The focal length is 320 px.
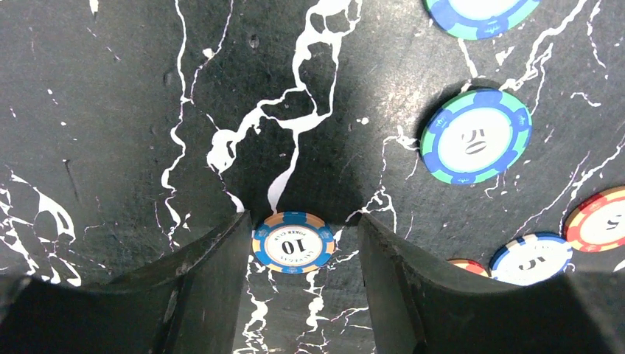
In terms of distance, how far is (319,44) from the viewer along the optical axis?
10.7cm

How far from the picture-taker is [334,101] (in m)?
0.12

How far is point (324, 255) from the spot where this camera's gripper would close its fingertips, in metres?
0.03

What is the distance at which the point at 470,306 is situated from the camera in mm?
48

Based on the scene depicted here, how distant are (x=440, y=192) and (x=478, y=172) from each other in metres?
0.02

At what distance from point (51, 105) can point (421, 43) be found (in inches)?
5.32

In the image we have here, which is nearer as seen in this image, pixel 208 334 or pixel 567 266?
pixel 208 334

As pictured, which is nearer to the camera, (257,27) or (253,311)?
(257,27)

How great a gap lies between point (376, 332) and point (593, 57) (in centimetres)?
12.3

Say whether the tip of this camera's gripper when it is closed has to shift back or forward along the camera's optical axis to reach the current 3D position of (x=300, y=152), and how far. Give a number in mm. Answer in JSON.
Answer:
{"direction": "back", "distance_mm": 20}

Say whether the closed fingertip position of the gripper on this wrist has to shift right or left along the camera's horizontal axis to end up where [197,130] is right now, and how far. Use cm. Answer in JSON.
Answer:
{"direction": "left", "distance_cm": 4.0}

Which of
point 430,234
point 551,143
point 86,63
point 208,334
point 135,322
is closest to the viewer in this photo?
point 135,322

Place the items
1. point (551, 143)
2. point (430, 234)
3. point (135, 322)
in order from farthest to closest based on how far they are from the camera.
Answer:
point (430, 234) > point (551, 143) > point (135, 322)

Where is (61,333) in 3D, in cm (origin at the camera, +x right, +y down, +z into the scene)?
(-3.2, 2.0, 4.1)

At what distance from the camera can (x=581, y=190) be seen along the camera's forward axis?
143 millimetres

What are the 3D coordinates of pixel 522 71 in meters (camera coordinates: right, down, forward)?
(0.077, -0.039, 0.113)

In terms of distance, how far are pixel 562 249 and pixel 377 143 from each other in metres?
0.12

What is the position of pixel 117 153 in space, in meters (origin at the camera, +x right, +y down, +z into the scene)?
(-0.077, -0.011, 0.129)

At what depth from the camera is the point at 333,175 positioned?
136 mm

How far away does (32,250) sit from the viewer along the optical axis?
159 millimetres

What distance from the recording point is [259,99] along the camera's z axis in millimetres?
117

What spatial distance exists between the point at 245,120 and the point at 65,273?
5.42 inches

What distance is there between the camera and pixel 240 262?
130mm

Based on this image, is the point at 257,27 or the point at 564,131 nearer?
the point at 257,27

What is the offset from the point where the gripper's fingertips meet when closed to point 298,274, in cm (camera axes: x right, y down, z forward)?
(-0.2, 3.3, 2.3)

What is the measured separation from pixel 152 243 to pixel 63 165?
0.05 meters

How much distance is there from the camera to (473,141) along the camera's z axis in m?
0.12
